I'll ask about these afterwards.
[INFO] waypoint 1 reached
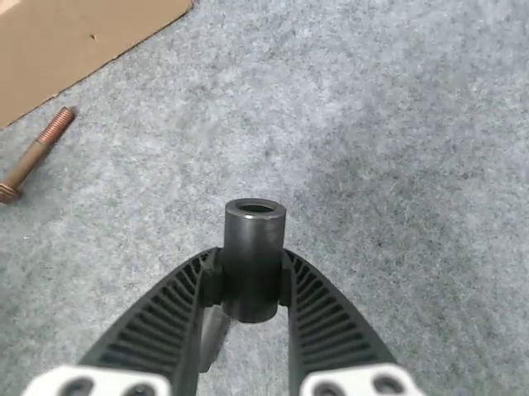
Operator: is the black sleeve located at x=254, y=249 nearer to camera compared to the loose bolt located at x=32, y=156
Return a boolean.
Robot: True
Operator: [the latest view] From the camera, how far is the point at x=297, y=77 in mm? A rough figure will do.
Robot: 232mm or so.
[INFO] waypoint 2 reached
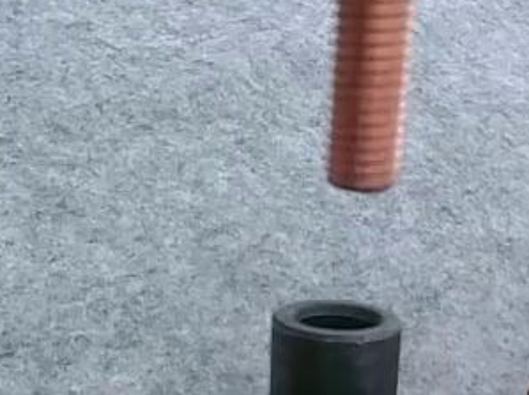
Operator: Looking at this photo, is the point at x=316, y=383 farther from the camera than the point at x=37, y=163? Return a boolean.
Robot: False
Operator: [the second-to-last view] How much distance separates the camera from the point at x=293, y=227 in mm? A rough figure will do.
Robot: That's 208mm.
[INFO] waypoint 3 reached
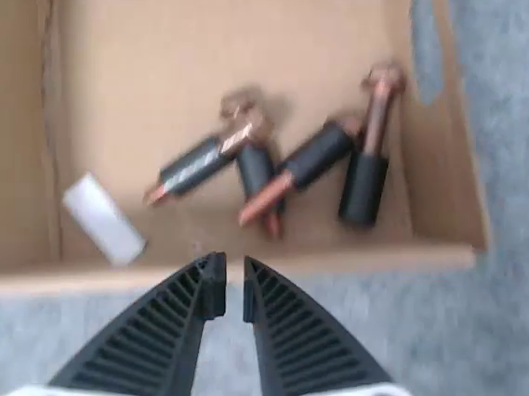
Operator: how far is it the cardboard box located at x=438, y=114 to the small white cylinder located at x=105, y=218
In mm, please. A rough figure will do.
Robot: 167mm or so.
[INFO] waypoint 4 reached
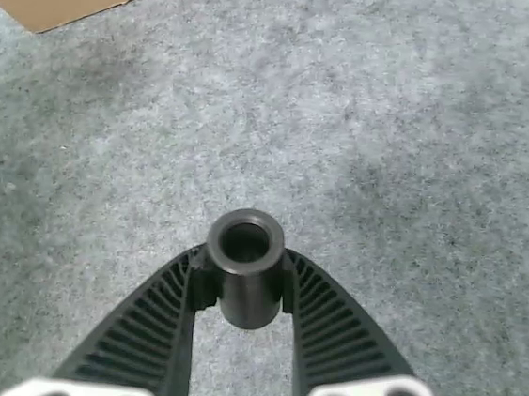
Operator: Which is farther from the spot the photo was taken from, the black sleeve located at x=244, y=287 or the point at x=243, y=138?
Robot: My answer is the point at x=243, y=138.
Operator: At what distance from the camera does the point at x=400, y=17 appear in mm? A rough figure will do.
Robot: Around 235mm.
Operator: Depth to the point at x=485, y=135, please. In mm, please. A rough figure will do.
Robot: Around 209mm.
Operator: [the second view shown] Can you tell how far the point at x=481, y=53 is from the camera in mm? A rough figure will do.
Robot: Close to 433mm.
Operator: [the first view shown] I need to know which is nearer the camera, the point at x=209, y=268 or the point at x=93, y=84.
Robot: The point at x=209, y=268 is in front.
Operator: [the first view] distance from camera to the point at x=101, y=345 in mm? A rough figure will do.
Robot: 83mm from the camera.
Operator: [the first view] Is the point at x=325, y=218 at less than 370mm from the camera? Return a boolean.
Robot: True
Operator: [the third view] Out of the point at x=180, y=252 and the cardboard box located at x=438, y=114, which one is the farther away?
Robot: The point at x=180, y=252 is deeper.
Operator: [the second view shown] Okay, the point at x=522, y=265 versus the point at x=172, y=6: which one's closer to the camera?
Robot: That would be the point at x=522, y=265.
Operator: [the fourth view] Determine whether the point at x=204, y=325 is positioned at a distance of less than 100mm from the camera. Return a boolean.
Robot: False
